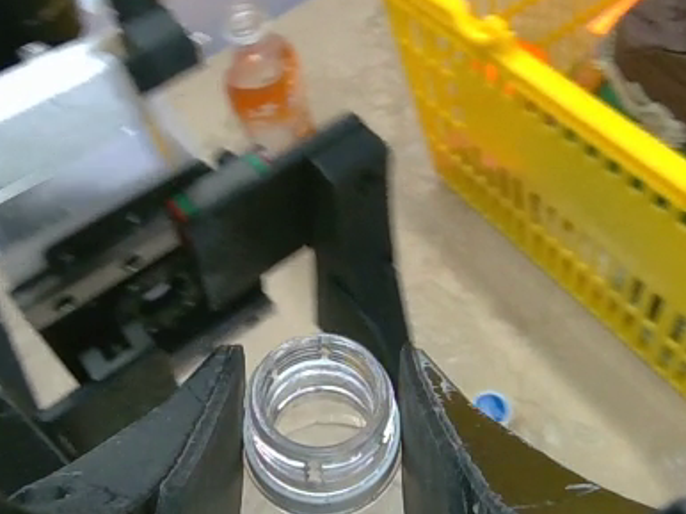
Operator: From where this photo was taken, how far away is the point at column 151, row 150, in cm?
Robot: 13.7 centimetres
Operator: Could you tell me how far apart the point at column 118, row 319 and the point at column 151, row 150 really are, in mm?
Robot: 83 millimetres
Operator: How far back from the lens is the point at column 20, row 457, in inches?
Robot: 6.8 inches
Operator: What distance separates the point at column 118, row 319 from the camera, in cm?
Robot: 20.4 centimetres
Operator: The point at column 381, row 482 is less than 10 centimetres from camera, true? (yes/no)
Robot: No
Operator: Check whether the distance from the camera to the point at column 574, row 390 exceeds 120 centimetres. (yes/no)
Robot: No
